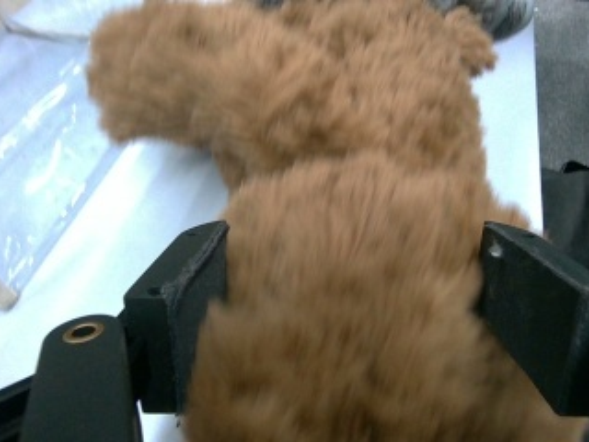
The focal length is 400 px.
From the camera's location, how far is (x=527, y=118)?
288 mm

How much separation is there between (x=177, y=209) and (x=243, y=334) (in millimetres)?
201

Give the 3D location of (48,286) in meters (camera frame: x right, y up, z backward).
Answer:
(-0.151, -0.040, -0.254)

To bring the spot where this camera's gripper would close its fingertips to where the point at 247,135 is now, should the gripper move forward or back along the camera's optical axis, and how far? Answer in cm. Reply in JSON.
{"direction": "forward", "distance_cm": 5.6}

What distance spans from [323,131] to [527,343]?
0.11 metres

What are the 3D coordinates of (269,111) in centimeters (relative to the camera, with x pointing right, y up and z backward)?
(-1.0, 4.5, -16.6)

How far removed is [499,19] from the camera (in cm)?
32.9

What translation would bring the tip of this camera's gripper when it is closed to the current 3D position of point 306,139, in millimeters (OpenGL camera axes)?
(-11, 41, -52)

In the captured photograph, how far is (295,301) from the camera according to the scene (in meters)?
0.09

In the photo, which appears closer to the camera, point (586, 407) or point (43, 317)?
point (586, 407)

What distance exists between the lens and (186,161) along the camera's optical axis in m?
0.30

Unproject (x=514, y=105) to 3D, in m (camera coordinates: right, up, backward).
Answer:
(0.169, 0.088, -0.295)

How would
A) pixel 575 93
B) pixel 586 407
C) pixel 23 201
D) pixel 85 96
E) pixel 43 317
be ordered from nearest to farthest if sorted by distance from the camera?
pixel 586 407 → pixel 43 317 → pixel 23 201 → pixel 85 96 → pixel 575 93

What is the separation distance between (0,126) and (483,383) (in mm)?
390

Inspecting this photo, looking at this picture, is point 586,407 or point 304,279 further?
point 304,279

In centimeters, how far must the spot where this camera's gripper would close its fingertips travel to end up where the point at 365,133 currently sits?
6.5

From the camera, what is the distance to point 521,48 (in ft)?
1.08

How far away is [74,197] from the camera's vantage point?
28.8 centimetres

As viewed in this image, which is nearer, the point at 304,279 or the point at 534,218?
the point at 304,279

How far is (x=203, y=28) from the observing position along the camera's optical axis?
0.18m

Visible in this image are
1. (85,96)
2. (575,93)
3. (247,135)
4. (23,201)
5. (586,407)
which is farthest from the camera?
(575,93)

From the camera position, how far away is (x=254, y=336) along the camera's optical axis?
89mm

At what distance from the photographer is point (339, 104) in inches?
6.51

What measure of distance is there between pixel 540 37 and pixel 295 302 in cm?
163.6

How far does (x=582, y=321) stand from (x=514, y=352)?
0.02 metres

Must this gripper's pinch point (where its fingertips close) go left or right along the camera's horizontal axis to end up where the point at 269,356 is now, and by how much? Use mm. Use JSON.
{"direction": "left", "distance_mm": 22}

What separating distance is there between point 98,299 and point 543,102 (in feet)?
4.41
